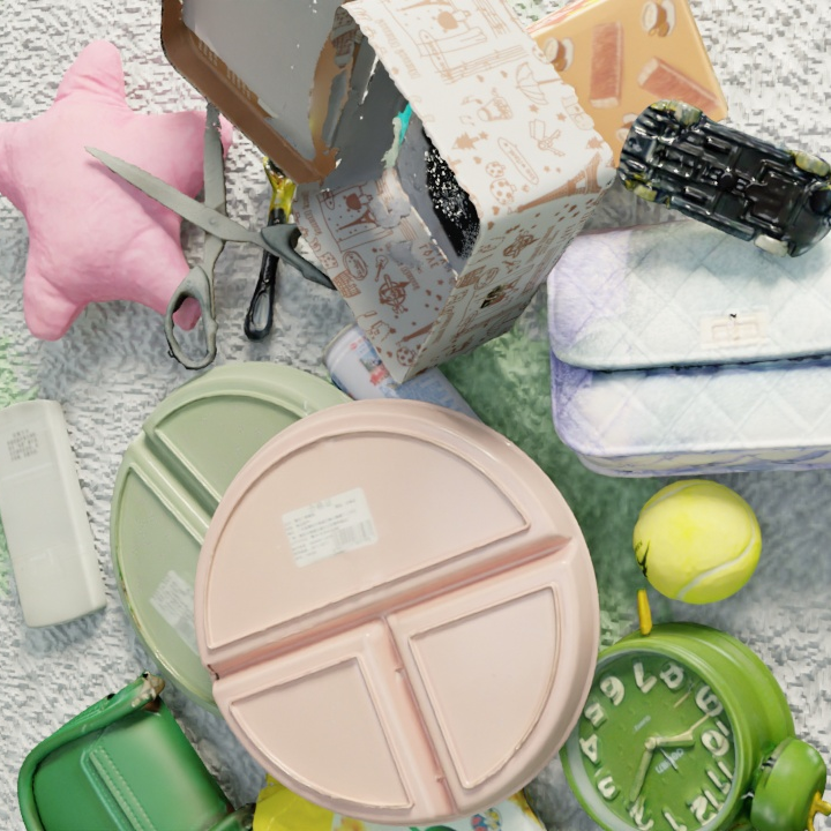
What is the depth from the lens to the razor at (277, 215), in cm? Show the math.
Edges: (280, 169), (259, 341)
Actual size across the line of sight ≈ 10.8 cm
Apparent size = √((280 - 259)² + (341 - 169)²) = 173 px
Focal length ≈ 1060 px
Distance from the camera = focal length × actual size / apparent size = 1060 × 10.8 / 173 = 66.2 cm
